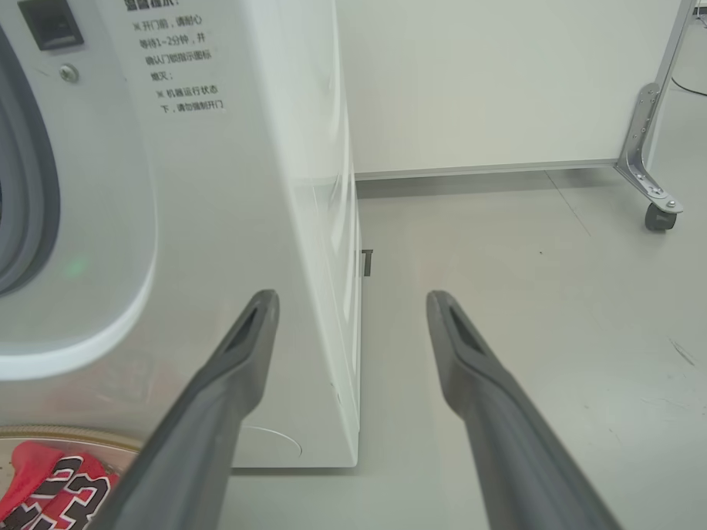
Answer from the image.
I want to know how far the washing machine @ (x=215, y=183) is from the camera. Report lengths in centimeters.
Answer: The washing machine @ (x=215, y=183) has a depth from the camera of 17.2 centimeters.
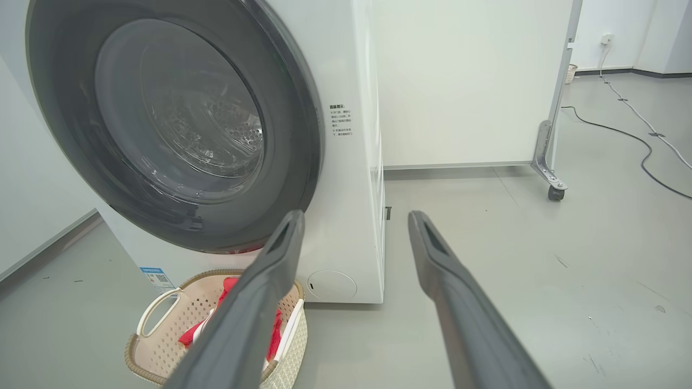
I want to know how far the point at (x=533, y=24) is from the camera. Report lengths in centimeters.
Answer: The point at (x=533, y=24) has a depth from the camera of 67.9 centimeters.
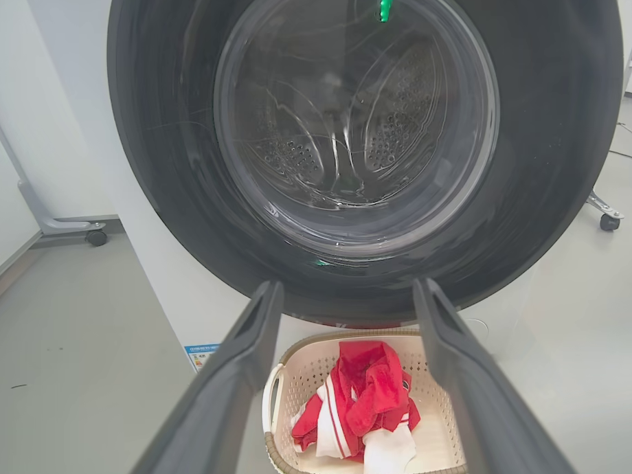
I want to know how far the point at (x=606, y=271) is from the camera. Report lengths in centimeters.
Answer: The point at (x=606, y=271) has a depth from the camera of 74.9 centimeters.
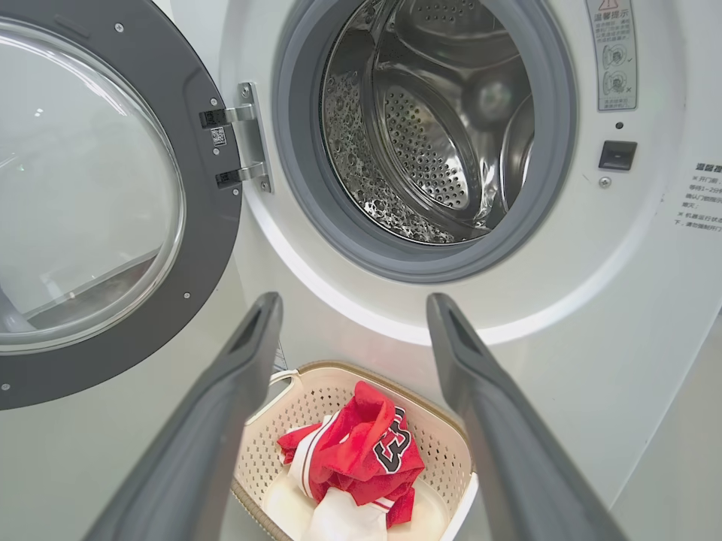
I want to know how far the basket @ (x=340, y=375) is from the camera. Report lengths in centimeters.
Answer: The basket @ (x=340, y=375) has a depth from the camera of 50.8 centimeters.
